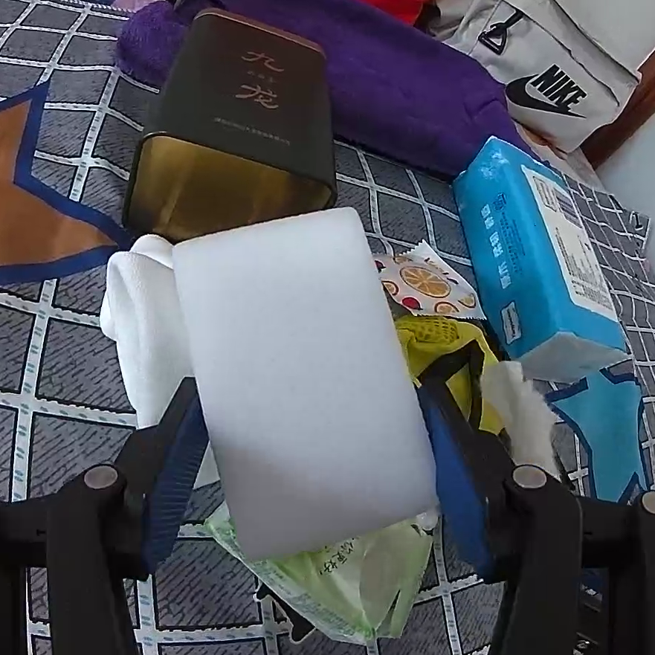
Q1. Estimate the distance between the camera and the dark tin near 236,127. Roughly is fine. Use a full sentence.
A1. The distance from the camera to the dark tin near 236,127 is 166 millimeters.

Q2. Tell me if the white foam block near 297,374 would slide into a 70 millimeters opening without touching the sides.
A2. yes

Q3. If I'm looking through this camera, how far away is the folded white cloth near 141,322? Roughly is fine. Use a full sentence.
A3. The z-distance from the camera to the folded white cloth near 141,322 is 119 millimeters.

Q4. Estimate the distance between the camera and the white foam block near 297,374. Roughly is fine. Use a full sentence.
A4. From the viewpoint of this photo, the white foam block near 297,374 is 101 millimeters away.

